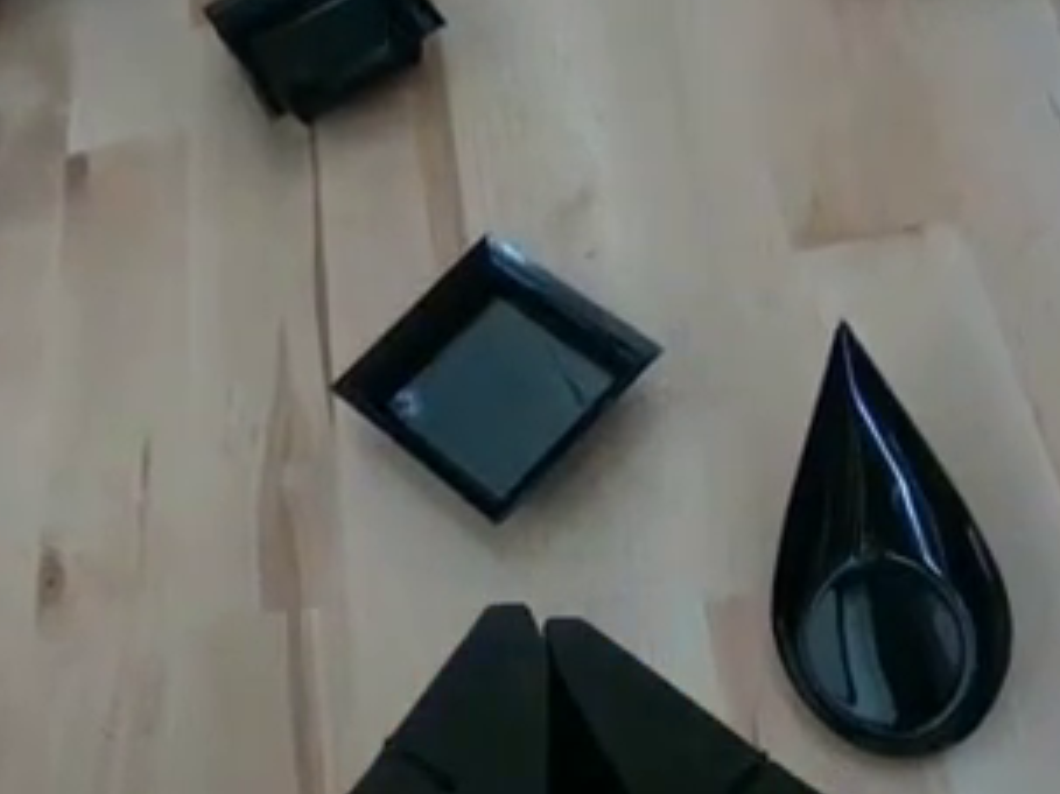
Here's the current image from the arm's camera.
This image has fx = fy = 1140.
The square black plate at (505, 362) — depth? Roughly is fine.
Its depth is about 30 cm.
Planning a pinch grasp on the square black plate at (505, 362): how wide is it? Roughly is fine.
6 cm, roughly.
